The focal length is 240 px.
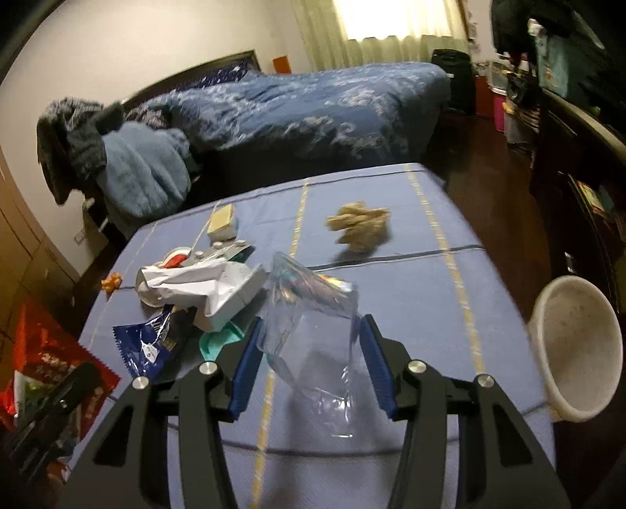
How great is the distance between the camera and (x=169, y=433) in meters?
0.141

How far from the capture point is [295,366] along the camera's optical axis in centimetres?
12.6

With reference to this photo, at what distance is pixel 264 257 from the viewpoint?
0.867 feet

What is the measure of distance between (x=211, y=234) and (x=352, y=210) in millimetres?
189

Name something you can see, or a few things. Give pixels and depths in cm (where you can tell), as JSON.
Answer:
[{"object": "clear plastic bag", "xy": [308, 313]}, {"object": "small box", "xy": [220, 221], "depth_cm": 30.4}, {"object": "crumpled brown paper ball", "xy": [359, 226], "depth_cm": 22.1}, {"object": "orange scrap", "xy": [111, 283], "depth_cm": 29.5}, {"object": "blue wrapper", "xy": [149, 345], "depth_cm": 18.9}, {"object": "white bin", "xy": [574, 353]}]

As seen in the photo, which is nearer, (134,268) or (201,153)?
(134,268)

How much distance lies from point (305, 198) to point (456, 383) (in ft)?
0.979

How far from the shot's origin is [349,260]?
233mm

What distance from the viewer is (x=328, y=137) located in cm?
46.4

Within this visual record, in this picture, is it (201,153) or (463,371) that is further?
(201,153)

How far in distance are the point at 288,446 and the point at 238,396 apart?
10.5 centimetres

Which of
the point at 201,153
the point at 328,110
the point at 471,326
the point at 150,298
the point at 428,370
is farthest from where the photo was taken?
the point at 201,153

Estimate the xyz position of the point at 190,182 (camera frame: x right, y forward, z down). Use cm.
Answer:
(-40.4, 68.1, -25.3)

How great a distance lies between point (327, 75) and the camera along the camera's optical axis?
129.9cm

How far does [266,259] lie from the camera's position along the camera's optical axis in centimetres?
26.1

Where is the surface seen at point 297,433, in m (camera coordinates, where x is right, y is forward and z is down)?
(-0.011, 0.135, 0.120)

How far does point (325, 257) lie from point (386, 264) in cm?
6.2

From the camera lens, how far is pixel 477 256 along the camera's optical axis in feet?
0.649
